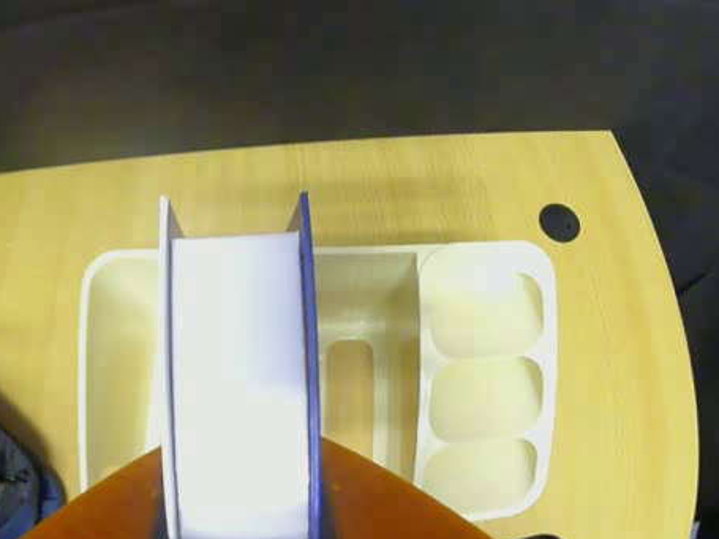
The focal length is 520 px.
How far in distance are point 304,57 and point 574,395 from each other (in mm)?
453

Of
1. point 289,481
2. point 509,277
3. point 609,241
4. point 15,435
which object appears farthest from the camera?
point 609,241

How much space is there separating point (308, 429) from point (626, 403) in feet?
1.633

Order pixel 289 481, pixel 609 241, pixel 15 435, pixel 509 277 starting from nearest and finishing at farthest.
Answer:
1. pixel 289 481
2. pixel 509 277
3. pixel 15 435
4. pixel 609 241

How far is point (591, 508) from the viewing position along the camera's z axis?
44.5cm

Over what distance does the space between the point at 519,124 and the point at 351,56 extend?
0.242 meters

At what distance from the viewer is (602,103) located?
1.567 feet

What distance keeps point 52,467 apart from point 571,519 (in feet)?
1.811

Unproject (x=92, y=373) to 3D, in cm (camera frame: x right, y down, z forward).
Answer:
(-20.3, 9.8, 34.7)

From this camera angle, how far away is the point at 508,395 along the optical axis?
309mm

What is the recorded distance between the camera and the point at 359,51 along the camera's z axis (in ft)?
1.228

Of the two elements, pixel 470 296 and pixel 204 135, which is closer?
pixel 470 296

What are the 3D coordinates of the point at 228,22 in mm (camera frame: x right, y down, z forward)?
(-87, -205, 320)

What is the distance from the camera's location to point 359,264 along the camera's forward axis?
354mm

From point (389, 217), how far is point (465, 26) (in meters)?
0.259

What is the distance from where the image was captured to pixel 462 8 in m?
0.323

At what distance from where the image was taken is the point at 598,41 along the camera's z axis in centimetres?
36.1

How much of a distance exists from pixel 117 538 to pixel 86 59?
0.403m

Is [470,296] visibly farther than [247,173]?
No

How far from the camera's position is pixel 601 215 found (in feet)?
1.842

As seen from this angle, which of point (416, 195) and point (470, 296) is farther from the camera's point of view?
point (416, 195)

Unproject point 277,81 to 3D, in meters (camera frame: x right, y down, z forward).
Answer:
(-0.066, -0.188, 0.414)

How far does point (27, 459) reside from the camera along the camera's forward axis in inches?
15.86
